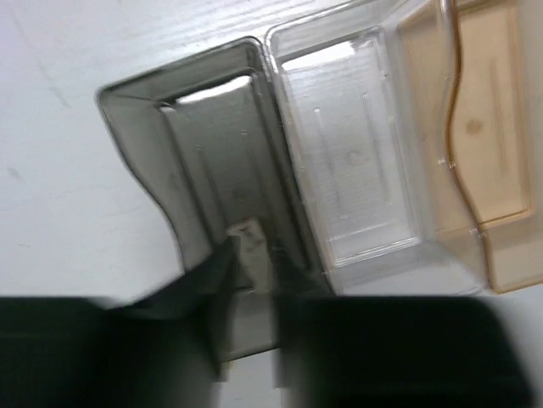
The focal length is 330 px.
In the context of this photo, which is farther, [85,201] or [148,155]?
[85,201]

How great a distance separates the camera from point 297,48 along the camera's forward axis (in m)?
0.204

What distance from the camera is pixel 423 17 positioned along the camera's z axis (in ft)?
0.616

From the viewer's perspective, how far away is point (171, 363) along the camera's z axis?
0.084m

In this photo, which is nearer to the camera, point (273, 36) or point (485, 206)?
point (273, 36)

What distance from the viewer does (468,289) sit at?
249 millimetres

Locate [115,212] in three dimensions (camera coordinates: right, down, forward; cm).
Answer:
(-10.5, 0.3, 23.3)

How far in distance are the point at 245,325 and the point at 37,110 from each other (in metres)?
0.194

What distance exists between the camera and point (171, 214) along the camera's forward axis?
0.650ft

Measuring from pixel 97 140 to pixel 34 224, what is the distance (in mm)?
80

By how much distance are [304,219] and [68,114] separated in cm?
17.1

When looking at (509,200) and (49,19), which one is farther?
(509,200)

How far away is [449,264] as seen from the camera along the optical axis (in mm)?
246

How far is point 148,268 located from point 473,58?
0.260m

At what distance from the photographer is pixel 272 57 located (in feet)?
0.673

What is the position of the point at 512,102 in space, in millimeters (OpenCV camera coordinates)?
(160, -68, 214)

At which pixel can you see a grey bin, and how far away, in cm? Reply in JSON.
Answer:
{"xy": [204, 144], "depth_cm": 21.9}

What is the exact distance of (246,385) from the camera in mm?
276
